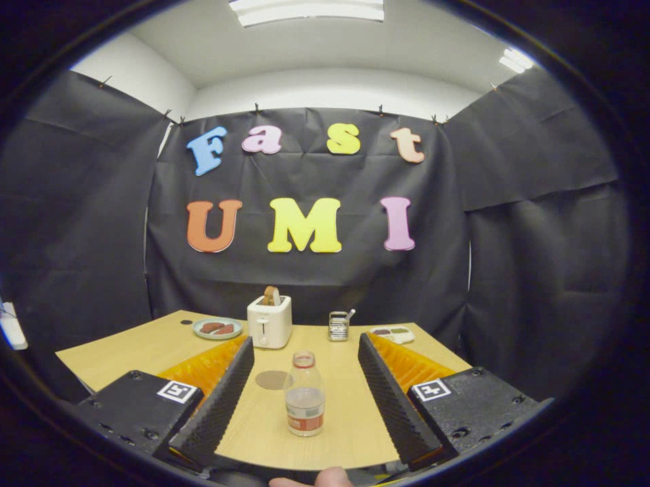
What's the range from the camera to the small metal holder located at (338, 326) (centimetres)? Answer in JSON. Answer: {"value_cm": 72.9}
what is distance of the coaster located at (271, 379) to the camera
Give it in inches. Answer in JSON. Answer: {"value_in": 17.3}
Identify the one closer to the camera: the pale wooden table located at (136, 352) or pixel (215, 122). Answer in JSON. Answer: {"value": "pale wooden table located at (136, 352)"}
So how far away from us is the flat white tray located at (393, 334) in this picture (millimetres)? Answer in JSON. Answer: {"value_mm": 705}
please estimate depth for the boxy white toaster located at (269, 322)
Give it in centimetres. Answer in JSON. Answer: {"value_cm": 61.3}
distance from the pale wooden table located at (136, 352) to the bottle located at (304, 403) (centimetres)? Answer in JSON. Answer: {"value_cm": 61.9}
